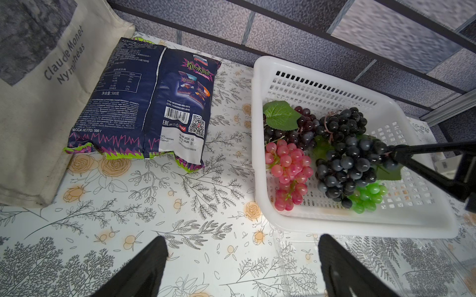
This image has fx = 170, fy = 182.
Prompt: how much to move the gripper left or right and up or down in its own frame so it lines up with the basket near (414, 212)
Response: 318 mm right, 150 mm down

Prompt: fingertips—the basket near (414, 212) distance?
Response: 387 mm

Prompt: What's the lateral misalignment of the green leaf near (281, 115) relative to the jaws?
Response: 76 mm right

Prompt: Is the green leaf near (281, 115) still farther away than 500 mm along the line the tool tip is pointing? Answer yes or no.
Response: no

